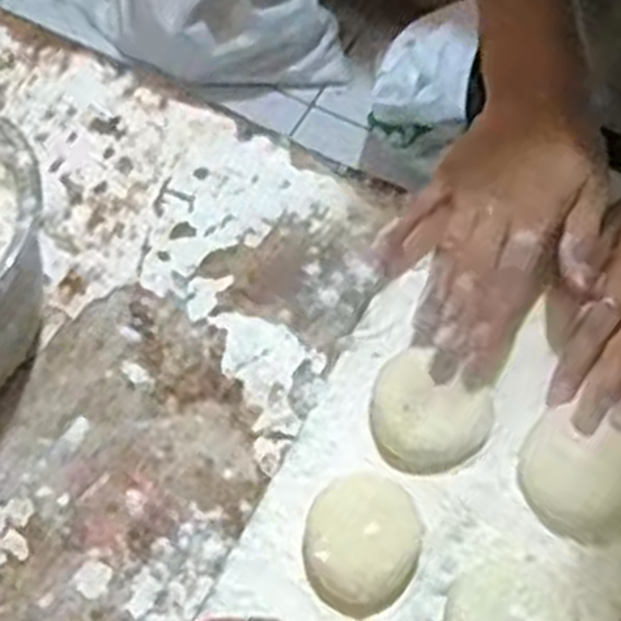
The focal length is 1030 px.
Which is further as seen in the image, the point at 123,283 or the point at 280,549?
the point at 123,283

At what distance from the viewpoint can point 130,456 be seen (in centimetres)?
60.9

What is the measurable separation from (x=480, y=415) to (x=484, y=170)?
0.485 feet

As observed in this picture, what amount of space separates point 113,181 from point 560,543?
36.5 cm

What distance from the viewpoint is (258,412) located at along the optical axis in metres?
0.628

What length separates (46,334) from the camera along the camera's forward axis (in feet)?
2.097

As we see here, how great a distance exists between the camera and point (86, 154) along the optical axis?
27.77 inches

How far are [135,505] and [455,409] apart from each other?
0.628ft

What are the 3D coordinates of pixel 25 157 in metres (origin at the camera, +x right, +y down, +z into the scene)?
(-0.167, -0.090, 0.593)

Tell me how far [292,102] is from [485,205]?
111.4 centimetres

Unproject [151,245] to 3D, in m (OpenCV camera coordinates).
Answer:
(-0.106, -0.043, 0.677)

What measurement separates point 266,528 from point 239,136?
0.286m

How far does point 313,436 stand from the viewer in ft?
1.994

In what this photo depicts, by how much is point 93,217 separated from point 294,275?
0.460 feet

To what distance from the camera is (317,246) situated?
0.689 meters

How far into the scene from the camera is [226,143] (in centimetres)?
71.8

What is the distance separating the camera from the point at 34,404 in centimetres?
62.1

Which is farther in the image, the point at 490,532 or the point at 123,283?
the point at 123,283

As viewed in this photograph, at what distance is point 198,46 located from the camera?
157.6 centimetres

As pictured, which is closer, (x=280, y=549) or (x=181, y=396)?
(x=280, y=549)

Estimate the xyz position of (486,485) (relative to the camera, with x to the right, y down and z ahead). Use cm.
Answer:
(9.8, 9.7, 59.2)
